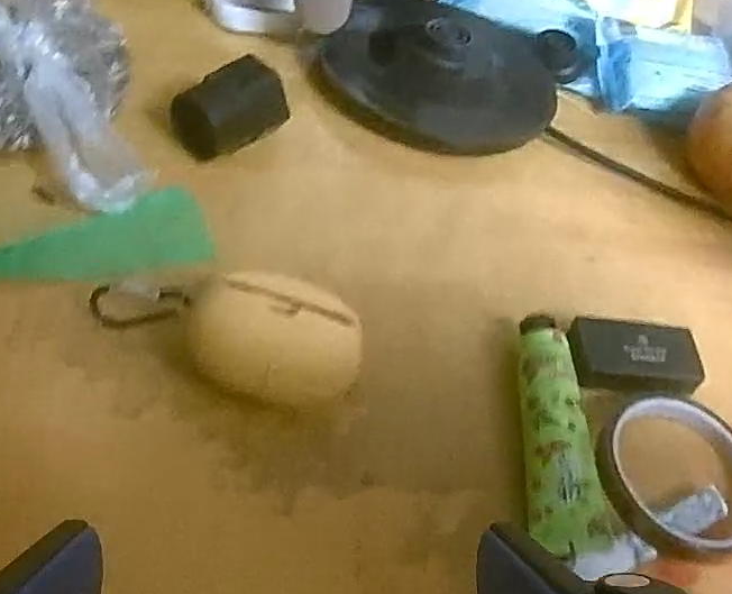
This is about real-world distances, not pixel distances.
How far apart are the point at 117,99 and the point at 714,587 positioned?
1.184ft

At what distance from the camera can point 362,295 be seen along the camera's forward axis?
36.2 cm

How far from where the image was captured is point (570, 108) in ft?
1.608

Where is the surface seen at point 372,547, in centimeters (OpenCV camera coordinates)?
(0.3, 8.9, 29.1)

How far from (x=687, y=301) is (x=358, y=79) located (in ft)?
0.679

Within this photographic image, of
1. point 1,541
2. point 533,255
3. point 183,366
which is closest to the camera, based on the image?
point 1,541

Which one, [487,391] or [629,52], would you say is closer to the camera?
[487,391]

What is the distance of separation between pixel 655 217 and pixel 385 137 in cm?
15.6

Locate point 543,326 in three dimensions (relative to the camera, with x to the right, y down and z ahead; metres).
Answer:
(0.075, 0.012, 0.348)

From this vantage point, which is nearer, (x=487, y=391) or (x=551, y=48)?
(x=487, y=391)

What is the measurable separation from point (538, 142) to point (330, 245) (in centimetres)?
15.5

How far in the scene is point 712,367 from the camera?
1.263 ft

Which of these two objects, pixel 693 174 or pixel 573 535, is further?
pixel 693 174

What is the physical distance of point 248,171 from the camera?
396mm

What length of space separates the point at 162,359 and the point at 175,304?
2.7 cm

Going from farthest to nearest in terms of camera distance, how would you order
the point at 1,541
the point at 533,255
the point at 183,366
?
the point at 533,255 → the point at 183,366 → the point at 1,541

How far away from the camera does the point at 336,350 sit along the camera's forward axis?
0.987ft

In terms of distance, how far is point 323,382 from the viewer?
30.0 cm

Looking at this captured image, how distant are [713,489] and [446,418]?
122 millimetres

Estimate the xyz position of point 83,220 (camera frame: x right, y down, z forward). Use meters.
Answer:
(-0.122, -0.034, 0.350)

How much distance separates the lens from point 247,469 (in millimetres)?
299

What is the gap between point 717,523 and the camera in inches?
12.83

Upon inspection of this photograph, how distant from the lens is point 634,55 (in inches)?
19.10
